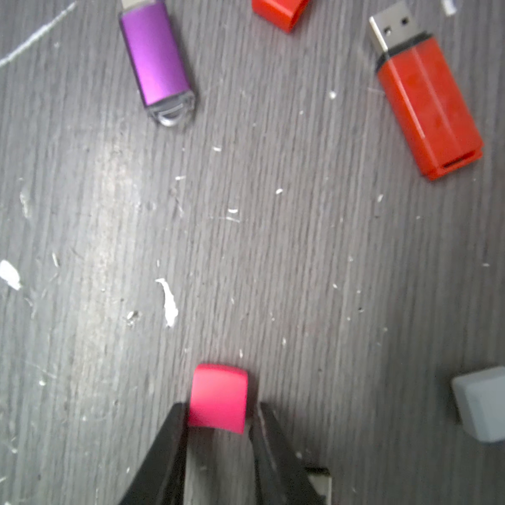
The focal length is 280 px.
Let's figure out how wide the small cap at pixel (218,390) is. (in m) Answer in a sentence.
Width-wise, the small cap at pixel (218,390) comes in at 0.018m.

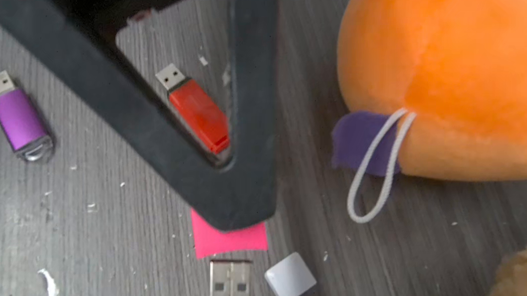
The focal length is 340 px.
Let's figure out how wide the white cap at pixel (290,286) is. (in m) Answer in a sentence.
Width-wise, the white cap at pixel (290,286) comes in at 0.019m.

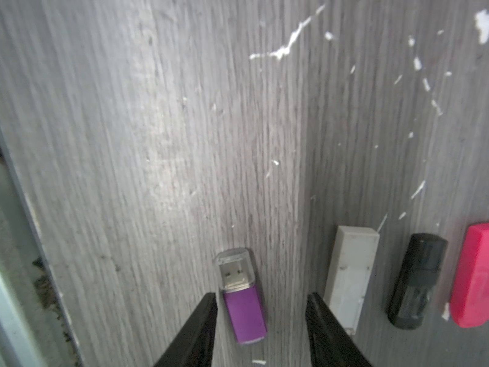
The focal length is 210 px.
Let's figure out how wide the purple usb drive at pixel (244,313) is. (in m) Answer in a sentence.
Width-wise, the purple usb drive at pixel (244,313) comes in at 0.015m.

